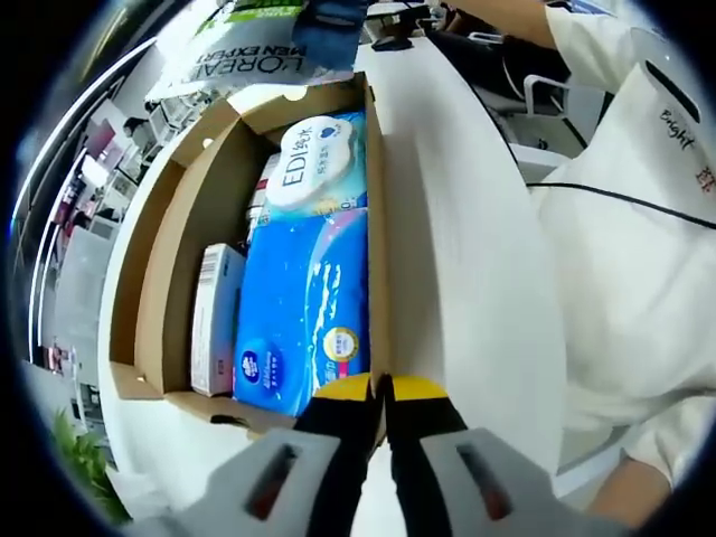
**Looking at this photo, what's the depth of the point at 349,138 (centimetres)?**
17.7 cm

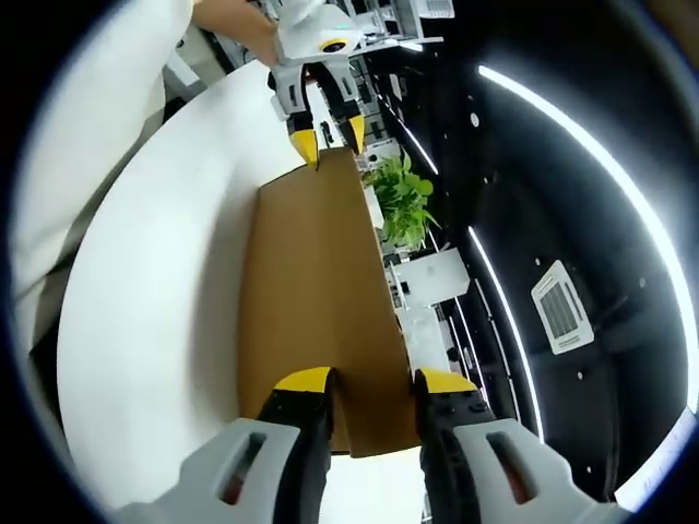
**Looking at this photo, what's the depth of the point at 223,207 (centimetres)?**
18.8 cm

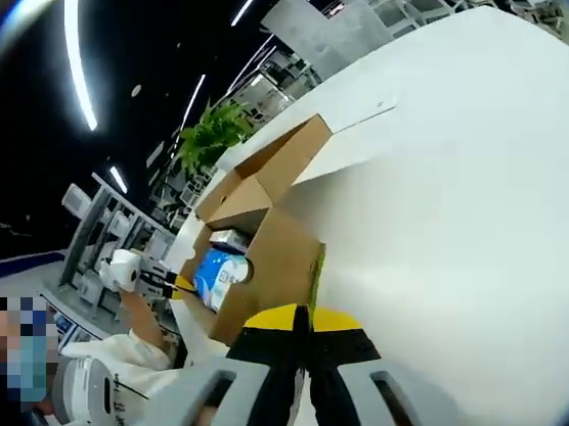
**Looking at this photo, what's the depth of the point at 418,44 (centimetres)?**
39.3 cm

